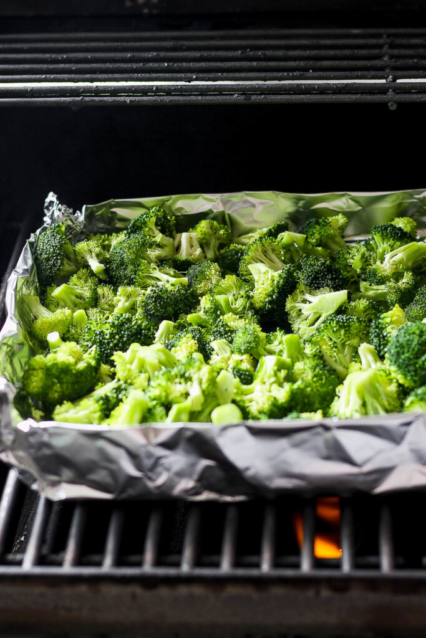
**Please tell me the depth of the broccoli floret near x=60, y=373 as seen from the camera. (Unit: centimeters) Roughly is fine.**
53 centimeters

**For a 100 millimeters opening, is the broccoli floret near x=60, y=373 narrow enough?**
yep

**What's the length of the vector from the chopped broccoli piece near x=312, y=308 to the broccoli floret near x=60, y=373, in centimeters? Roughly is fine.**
18 centimeters

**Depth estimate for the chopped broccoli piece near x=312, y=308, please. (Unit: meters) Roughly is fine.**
0.57 meters

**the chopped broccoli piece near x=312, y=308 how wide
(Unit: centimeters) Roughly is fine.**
3 centimeters

